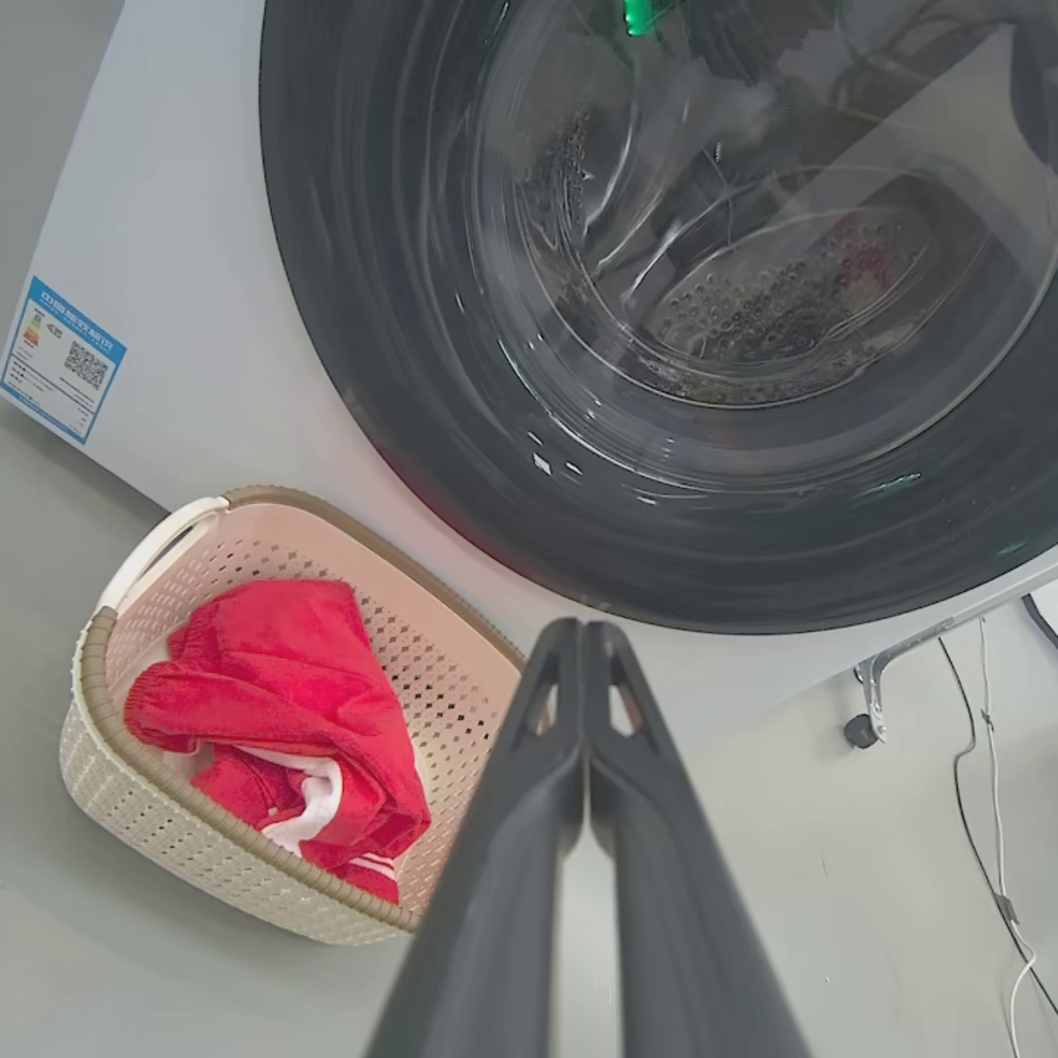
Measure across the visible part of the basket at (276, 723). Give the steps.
Physical size ≈ 22.5 cm
Opposite edges: (198, 887), (369, 532)
Apparent size = √((369 - 198)² + (887 - 532)²) = 394 px
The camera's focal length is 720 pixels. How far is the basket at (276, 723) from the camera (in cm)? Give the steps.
Distance from the camera = focal length × physical size / apparent size = 720 × 22.5 / 394 = 41.1 cm
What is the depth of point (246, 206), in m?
0.368
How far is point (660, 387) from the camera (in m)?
0.436
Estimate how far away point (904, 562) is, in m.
0.392
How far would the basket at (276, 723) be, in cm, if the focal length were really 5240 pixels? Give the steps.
Distance from the camera = focal length × physical size / apparent size = 5240 × 22.5 / 394 = 299.2 cm
